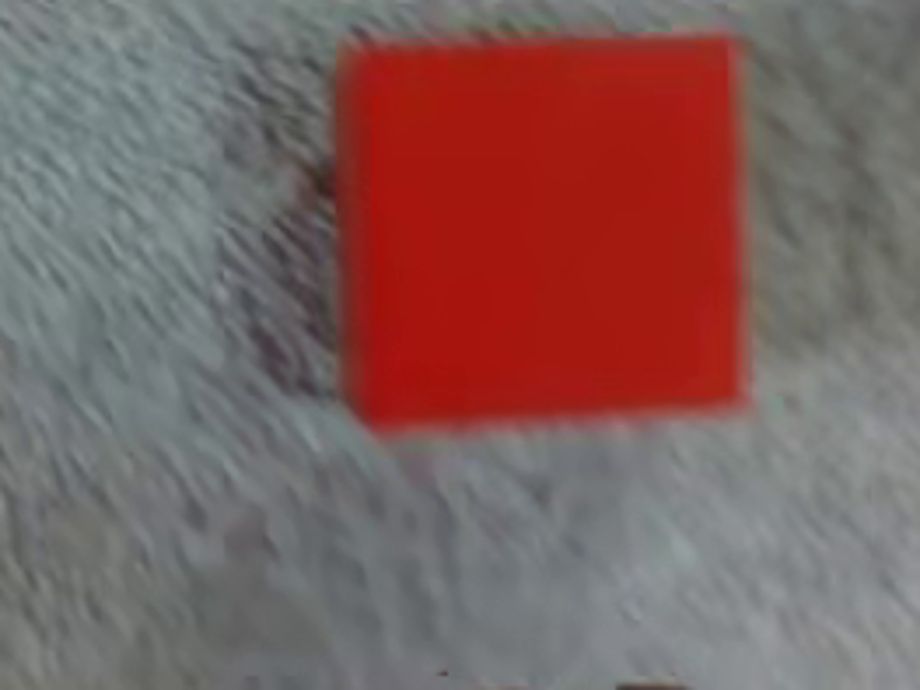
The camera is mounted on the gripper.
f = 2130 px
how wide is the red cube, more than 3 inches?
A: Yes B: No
B
